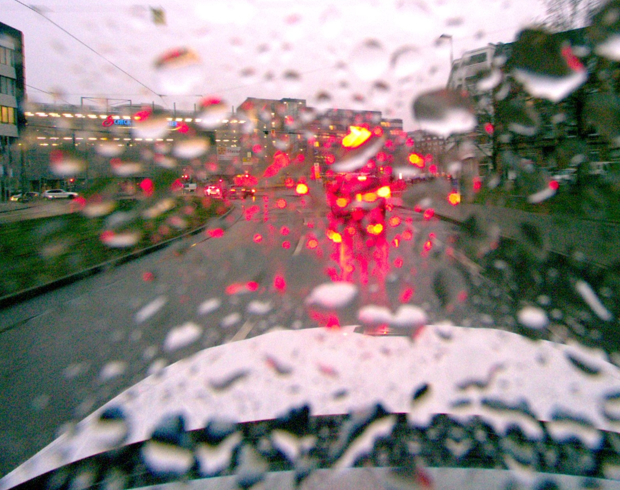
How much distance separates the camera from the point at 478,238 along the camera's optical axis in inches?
379

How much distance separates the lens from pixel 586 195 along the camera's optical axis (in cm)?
1529

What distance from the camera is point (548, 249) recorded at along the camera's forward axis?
714cm

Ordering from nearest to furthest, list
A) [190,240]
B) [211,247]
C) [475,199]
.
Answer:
[211,247] < [190,240] < [475,199]

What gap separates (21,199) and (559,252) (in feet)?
228

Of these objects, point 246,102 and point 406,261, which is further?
point 246,102

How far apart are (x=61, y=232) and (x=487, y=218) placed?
559 inches

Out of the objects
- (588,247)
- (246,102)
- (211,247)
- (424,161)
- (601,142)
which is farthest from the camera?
(601,142)

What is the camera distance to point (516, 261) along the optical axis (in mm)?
6725

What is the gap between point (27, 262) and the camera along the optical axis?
28.1 ft

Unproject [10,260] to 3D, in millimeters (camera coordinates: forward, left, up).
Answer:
(8556, 5482, -173)

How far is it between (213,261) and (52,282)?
7.74ft

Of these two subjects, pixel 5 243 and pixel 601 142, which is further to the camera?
pixel 601 142

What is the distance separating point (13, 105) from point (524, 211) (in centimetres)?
6270

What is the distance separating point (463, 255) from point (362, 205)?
6190mm

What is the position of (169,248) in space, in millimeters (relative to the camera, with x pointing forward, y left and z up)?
(10275, 3278, 9)

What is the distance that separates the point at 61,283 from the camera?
6.88 metres

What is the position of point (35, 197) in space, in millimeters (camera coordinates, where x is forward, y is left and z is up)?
(63704, 38718, 7458)

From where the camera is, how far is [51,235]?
1418 centimetres

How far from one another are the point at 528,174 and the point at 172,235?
74.1 ft

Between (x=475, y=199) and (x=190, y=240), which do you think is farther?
(x=475, y=199)

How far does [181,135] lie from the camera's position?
36298 millimetres

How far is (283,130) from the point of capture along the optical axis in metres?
31.2
